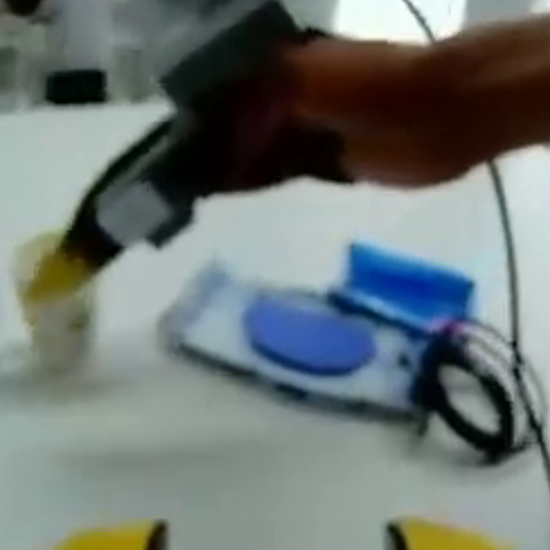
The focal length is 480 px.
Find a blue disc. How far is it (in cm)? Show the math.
Position in the image: (300, 336)
Edge pixels: (244, 323), (374, 352)
Size in the image = sqrt((374 - 244)^2 + (352 - 323)^2) = 133 px
Physical size: about 10.5 cm
Distance from the camera = focal length * physical size / size in the image = 480 * 10.5 / 133 = 37.9 cm
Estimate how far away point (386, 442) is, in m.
0.32
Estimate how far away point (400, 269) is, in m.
0.43
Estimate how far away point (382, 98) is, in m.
0.16
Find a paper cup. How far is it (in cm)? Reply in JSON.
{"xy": [59, 321], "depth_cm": 29.3}
